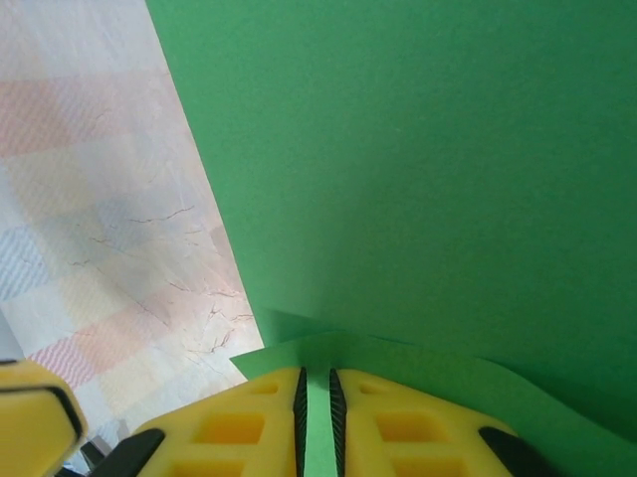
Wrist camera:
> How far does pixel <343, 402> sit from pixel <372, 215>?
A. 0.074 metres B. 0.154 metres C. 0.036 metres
C
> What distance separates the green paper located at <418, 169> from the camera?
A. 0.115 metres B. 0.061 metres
B
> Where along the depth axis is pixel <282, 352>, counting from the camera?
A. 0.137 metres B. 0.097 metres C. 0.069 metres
B
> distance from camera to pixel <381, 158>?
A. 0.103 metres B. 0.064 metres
B
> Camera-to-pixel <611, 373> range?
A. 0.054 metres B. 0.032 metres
A
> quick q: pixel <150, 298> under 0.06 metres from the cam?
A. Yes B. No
B
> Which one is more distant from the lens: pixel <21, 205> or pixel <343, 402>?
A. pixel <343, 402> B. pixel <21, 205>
B
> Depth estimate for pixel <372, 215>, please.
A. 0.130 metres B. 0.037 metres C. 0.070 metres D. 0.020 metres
C
